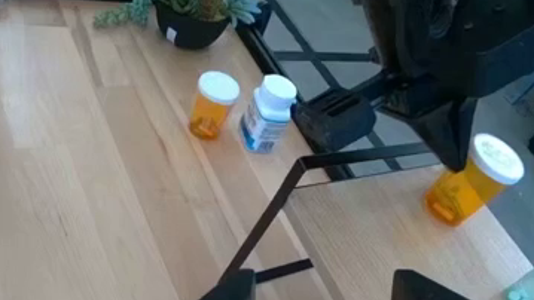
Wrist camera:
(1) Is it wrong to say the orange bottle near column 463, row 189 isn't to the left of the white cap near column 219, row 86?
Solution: No
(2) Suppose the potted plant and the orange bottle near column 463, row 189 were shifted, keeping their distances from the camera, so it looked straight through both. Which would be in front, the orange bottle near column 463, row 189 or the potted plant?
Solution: The orange bottle
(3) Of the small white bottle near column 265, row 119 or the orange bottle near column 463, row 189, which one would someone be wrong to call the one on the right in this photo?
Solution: The small white bottle
